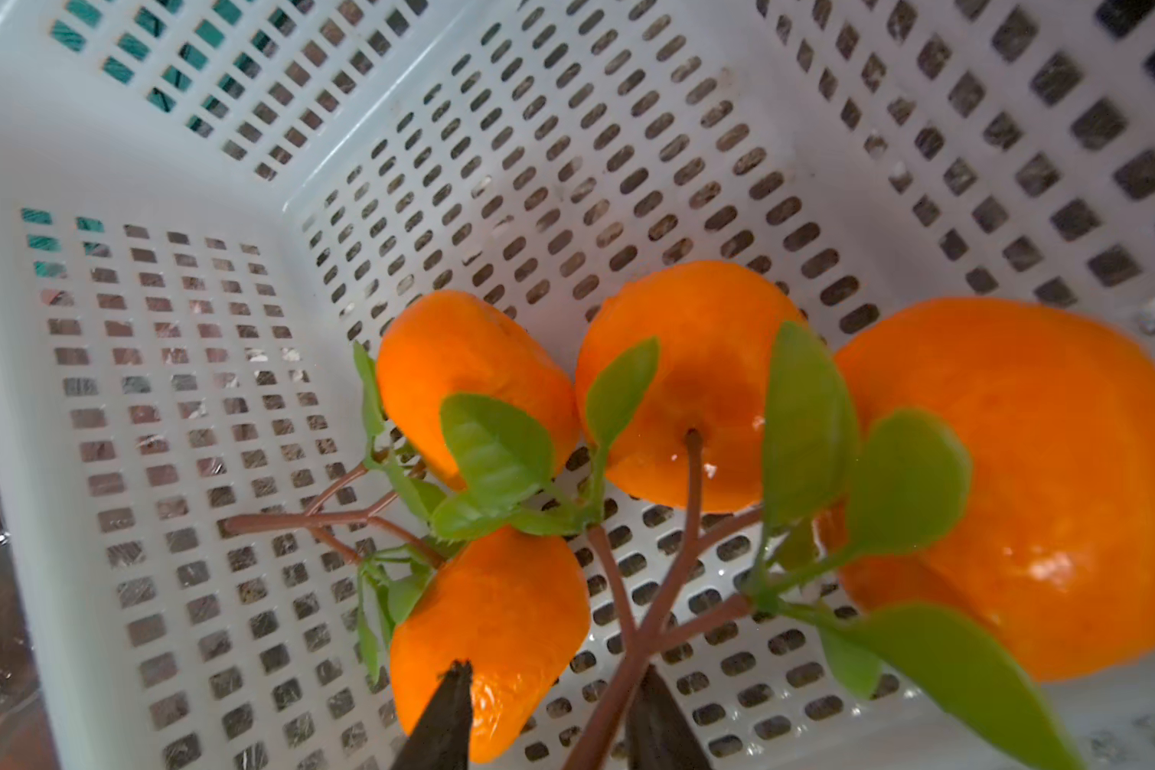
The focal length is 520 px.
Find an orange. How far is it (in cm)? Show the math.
Position in the image: (502, 612)
Opposite edges: (424, 592), (552, 683)
Size in the image = sqrt((552 - 424)**2 + (683 - 592)**2) = 157 px
Physical size ~ 4.1 cm
Distance from the camera = focal length * physical size / size in the image = 520 * 4.1 / 157 = 13.6 cm
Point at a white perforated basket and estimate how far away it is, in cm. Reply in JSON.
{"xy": [262, 131], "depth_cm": 21.5}
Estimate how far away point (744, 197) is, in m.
0.170
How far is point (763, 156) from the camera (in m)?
0.170
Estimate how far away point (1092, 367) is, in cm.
9.2
